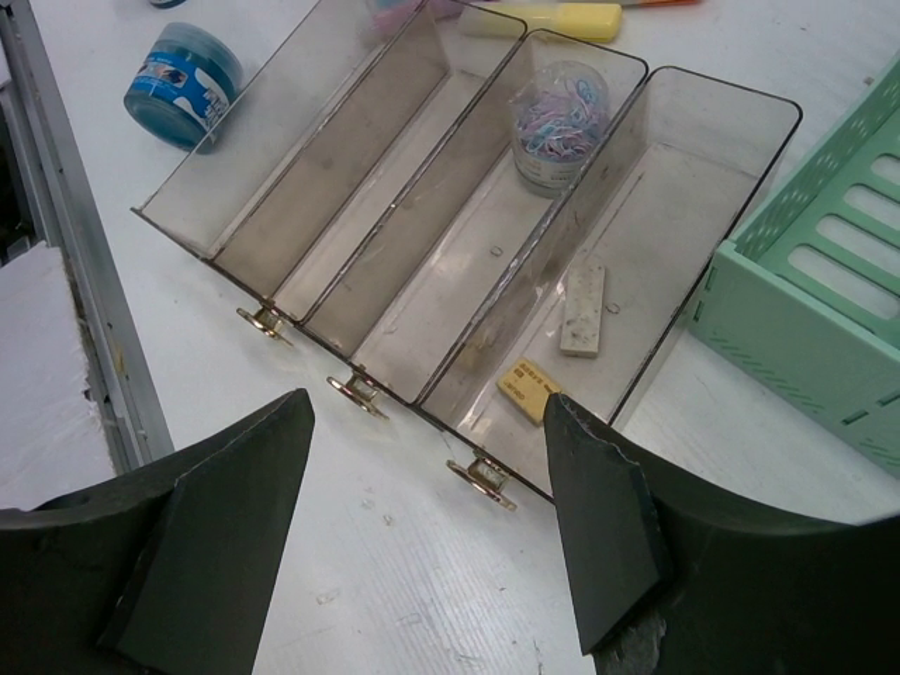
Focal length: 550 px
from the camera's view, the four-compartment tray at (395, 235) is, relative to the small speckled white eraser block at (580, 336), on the left.
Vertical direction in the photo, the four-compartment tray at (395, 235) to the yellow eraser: down.
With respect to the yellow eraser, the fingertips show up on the left side of the frame.
